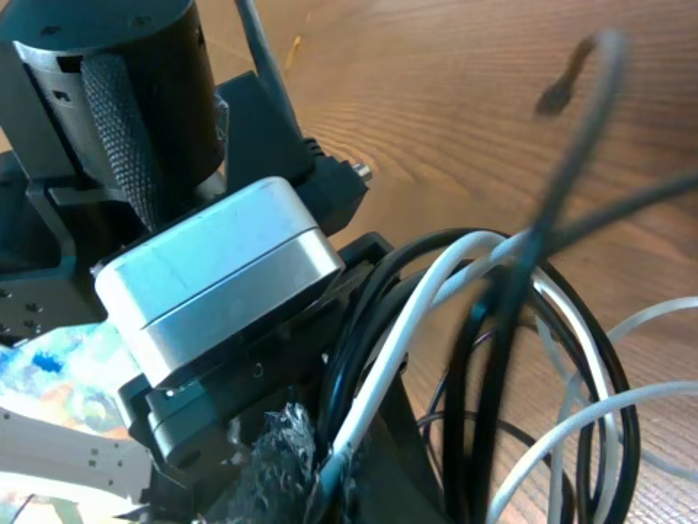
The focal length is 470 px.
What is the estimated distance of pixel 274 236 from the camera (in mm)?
87

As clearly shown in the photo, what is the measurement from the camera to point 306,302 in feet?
0.319

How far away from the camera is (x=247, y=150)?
0.333 ft

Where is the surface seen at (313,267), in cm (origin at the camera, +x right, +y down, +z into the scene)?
(-0.7, 0.1, 8.8)

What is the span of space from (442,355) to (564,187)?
0.157 metres

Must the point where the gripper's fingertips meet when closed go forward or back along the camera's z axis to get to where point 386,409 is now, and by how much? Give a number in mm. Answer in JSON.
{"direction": "forward", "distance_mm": 37}

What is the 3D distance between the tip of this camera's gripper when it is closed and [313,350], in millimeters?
46

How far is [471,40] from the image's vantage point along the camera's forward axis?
1.553 feet

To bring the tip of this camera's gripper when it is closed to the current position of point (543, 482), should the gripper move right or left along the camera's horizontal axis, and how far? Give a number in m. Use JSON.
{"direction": "right", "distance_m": 0.125}

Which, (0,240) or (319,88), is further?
(319,88)

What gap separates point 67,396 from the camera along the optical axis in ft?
3.351

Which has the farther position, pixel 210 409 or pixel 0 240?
pixel 0 240

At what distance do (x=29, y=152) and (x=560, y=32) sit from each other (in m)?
0.383

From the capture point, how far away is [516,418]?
321mm

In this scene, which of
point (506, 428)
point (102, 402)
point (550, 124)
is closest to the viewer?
point (506, 428)

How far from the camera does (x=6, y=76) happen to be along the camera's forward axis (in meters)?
0.133

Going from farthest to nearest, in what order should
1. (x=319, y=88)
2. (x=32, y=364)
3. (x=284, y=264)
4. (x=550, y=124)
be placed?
(x=32, y=364), (x=319, y=88), (x=550, y=124), (x=284, y=264)

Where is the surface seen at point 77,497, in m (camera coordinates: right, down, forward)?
(-0.247, 0.214, 0.410)

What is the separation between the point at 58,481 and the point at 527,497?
14.91 inches

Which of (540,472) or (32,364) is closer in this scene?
(540,472)

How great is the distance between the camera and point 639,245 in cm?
28.7

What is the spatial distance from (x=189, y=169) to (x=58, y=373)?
1070 mm

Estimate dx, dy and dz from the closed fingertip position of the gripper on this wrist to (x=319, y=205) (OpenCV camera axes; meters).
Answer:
(0.001, -0.046, 0.002)

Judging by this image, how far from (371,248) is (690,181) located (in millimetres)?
216

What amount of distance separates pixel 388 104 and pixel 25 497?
0.549 m

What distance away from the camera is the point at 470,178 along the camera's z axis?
42.1cm

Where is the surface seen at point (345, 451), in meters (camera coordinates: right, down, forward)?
(-0.001, 0.028, 0.069)
